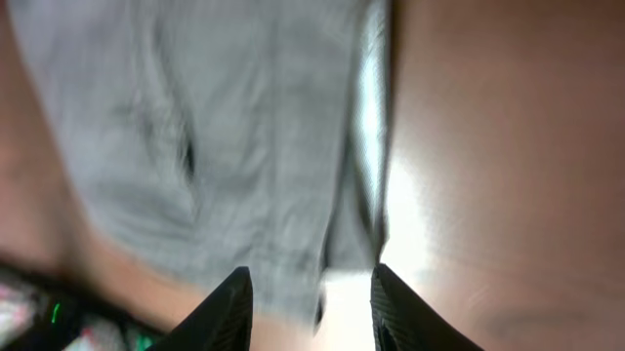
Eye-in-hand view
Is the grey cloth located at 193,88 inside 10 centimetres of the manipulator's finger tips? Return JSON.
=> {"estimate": false}
